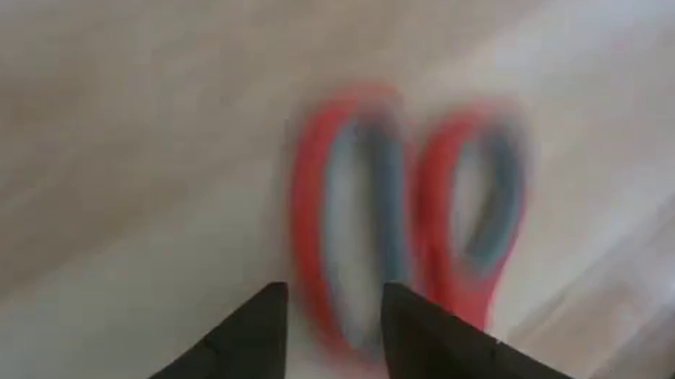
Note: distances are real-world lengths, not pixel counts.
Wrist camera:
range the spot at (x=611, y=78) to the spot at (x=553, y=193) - 45 millimeters
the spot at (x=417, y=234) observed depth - 129 millimeters
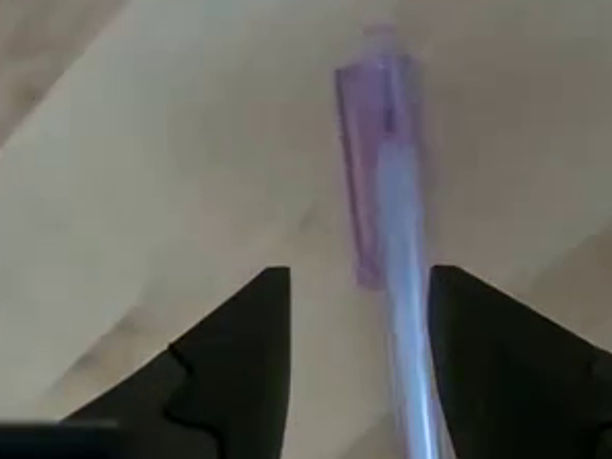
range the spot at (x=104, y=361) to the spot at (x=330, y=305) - 55 millimeters
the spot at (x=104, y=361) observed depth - 152 millimeters
